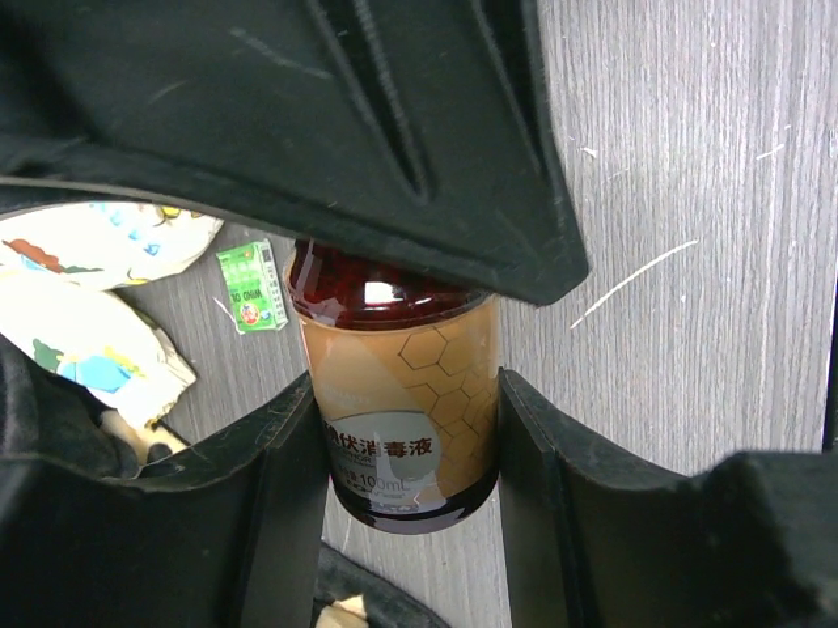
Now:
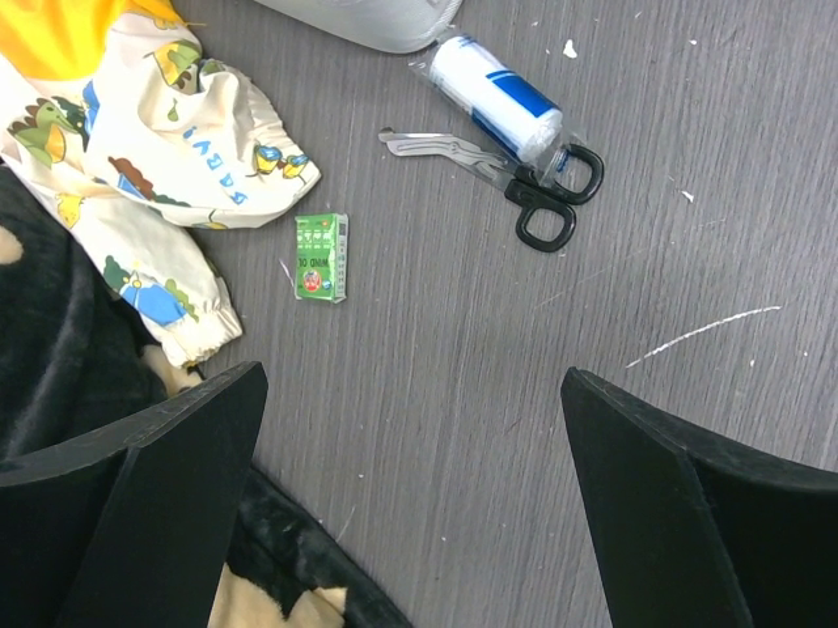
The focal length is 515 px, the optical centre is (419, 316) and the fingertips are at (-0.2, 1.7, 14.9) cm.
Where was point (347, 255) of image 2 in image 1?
[279, 280]
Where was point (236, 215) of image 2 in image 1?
[155, 266]
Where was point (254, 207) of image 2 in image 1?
[171, 254]
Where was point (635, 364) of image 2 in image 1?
[578, 323]
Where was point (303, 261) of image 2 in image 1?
[235, 296]
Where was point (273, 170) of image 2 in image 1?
[179, 213]
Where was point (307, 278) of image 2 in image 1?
[244, 312]
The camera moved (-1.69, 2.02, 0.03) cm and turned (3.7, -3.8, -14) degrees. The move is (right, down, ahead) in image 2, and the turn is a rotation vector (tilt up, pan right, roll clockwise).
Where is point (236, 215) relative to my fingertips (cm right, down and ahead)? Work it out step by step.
Same point in image 1: (155, 266)
Lens distortion: small
Corrected for the turn = (155, 266) rotated by (-3.7, 3.8, 14) degrees = (213, 244)
Parallax in y = 244 - 215 = 29 px
Pixels from centre = 244 - 316 = -72 px
Depth = (focal length * move down - pixels from centre * move ahead) / parallax = (515 * 2.02 - (-72) * 0.03) / 29 = (1040.3 - (-2.16)) / 29 = 1042.46 / 29 = 35.9 cm
Right of the camera = (x - centre x) * depth / focal length = (236 - 419) * 35.9 / 515 = -12.8 cm
Down from the camera = (y - centre y) * depth / focal length = (215 - 316) * 35.9 / 515 = -7.0 cm
Offset = (right, down, depth) - fingertips = (-12.8, -7.0, 35.9) - (-0.2, 1.7, 14.9) = (-12.6, -8.7, 21.0) cm
Between the fingers? no
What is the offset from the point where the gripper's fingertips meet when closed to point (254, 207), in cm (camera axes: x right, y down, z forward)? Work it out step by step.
Same point in image 1: (171, 254)
Lens distortion: small
Corrected for the turn = (171, 254) rotated by (-3.7, 3.8, 14) degrees = (231, 237)
Parallax in y = 237 - 207 = 30 px
Pixels from centre = 237 - 316 = -79 px
Depth = (focal length * move down - pixels from centre * move ahead) / parallax = (515 * 2.02 - (-79) * 0.03) / 30 = (1040.3 - (-2.37)) / 30 = 1042.67 / 30 = 34.8 cm
Right of the camera = (x - centre x) * depth / focal length = (254 - 419) * 34.8 / 515 = -11.1 cm
Down from the camera = (y - centre y) * depth / focal length = (207 - 316) * 34.8 / 515 = -7.4 cm
Offset = (right, down, depth) - fingertips = (-11.1, -7.4, 34.8) - (-0.2, 1.7, 14.9) = (-10.9, -9.1, 19.9) cm
Between the fingers? no
